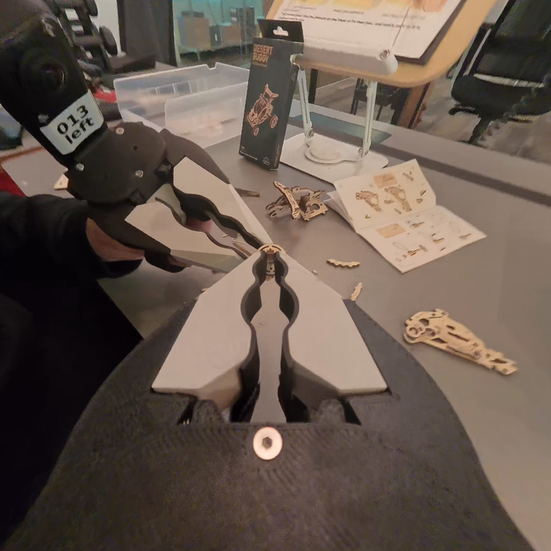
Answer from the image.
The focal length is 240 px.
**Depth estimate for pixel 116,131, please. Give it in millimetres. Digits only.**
178

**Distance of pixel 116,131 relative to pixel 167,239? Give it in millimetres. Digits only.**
97

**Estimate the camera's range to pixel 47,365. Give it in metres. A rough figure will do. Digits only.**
0.23

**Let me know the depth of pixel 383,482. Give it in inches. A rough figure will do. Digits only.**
2

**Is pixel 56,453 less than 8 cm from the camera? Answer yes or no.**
no

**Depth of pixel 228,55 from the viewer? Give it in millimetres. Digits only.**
4606

